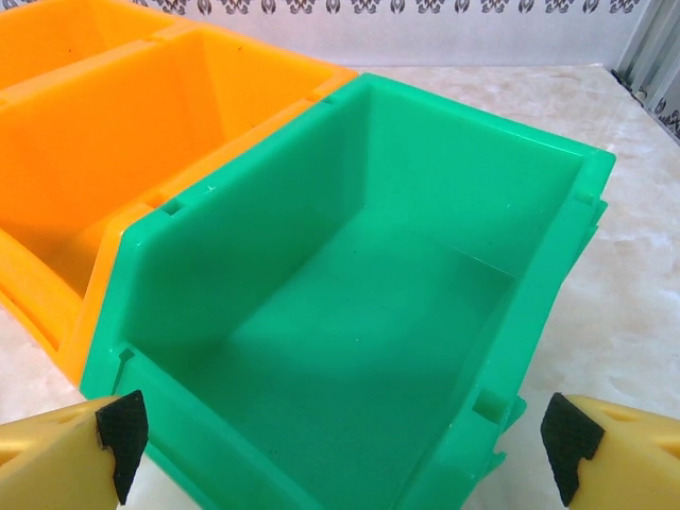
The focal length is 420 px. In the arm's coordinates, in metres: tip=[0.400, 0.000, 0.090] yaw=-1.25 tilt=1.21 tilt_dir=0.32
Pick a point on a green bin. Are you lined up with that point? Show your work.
Green bin: pixel (324, 318)
Spot straight below the gripper: (346, 507)
Error right in the picture ≈ -0.009 m
Error up in the picture ≈ 0.081 m
Picture right, in the arm's axes = (cos(yaw), sin(yaw)) = (cos(-1.25), sin(-1.25)) = (0.315, -0.949)
Picture up, in the arm's axes = (-sin(yaw), cos(yaw)) = (0.949, 0.315)
Move = error right * picture right + error up * picture up = -0.009 * (0.315, -0.949) + 0.081 * (0.949, 0.315) = (0.074, 0.034) m
Goal = tip + move = (0.400, 0.000) + (0.074, 0.034) = (0.474, 0.034) m
Distance to move = sqrt(0.074^2 + 0.034^2) = 0.081 m
Lined up (within 0.02 m)? 0.081 >= 0.02, so no
